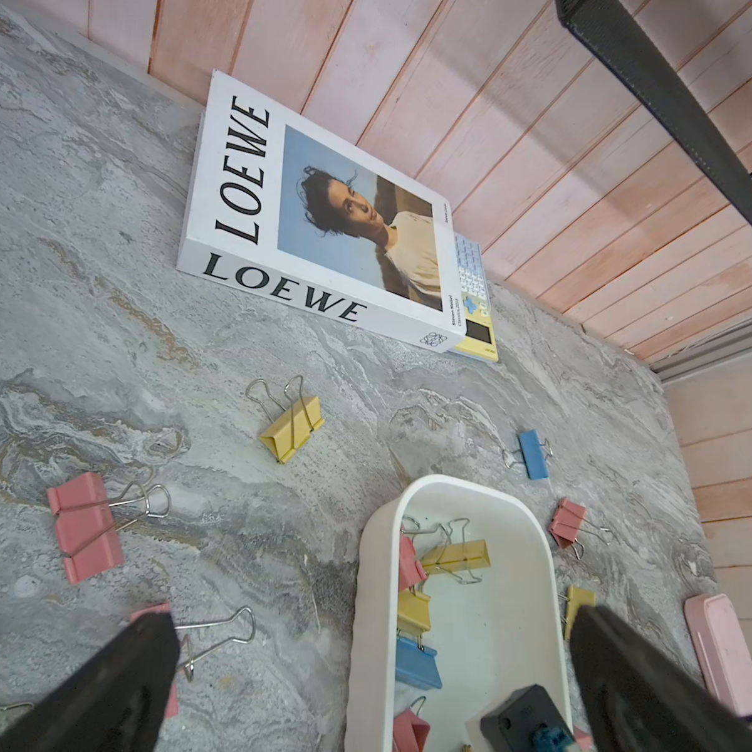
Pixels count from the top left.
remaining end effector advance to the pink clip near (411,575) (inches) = 6.2
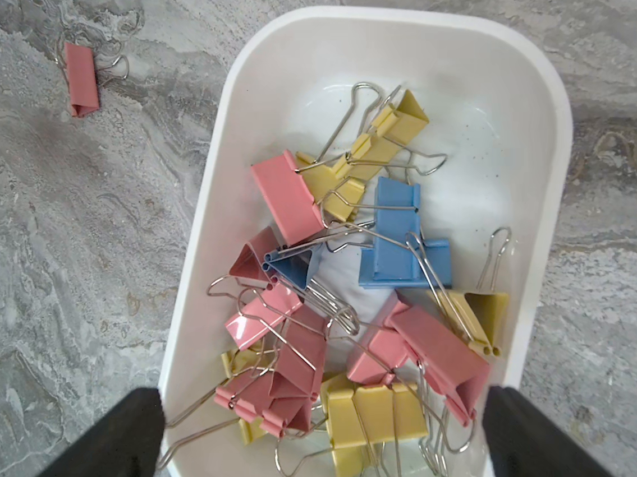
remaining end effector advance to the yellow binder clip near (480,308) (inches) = 2.9
